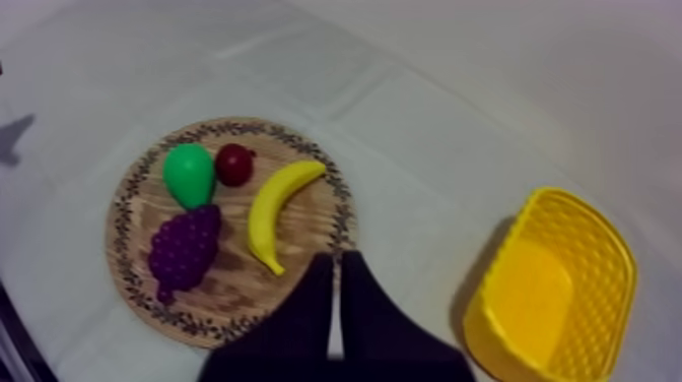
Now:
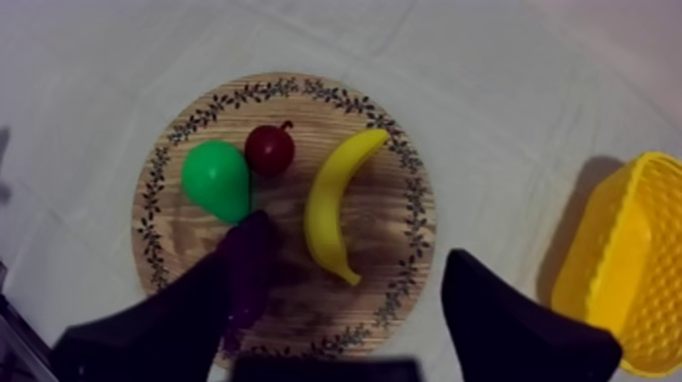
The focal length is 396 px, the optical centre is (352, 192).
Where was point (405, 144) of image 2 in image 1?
[339, 180]
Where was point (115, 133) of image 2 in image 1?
[120, 136]
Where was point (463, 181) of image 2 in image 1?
[386, 216]
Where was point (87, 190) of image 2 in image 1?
[85, 170]
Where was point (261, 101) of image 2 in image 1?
[236, 134]
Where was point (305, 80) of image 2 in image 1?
[272, 126]
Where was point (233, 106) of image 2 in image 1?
[215, 134]
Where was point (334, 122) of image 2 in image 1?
[287, 158]
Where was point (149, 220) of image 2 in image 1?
[127, 199]
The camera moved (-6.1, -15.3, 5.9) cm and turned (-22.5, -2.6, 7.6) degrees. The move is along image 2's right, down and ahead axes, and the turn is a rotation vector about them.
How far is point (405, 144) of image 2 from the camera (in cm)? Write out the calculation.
Match in image 1: (339, 180)
Lens distortion: small
Without the rotation = (339, 180) rotated by (22.5, 2.6, -7.6) degrees = (344, 15)
Parallax in y = 15 - 144 = -129 px
Pixels from centre = 15 - 192 = -177 px
Depth = (focal length · move down - pixels from centre · move ahead) / parallax = (396 · (-15.3) - (-177) · 5.9) / (-129) = (-6058.8 - (-1044.3)) / (-129) = -5014.5 / (-129) = 38.9 cm
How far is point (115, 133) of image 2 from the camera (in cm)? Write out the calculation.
Match in image 1: (120, 136)
Lens distortion: too large to triangulate
Estimated depth ≈ 38.1 cm
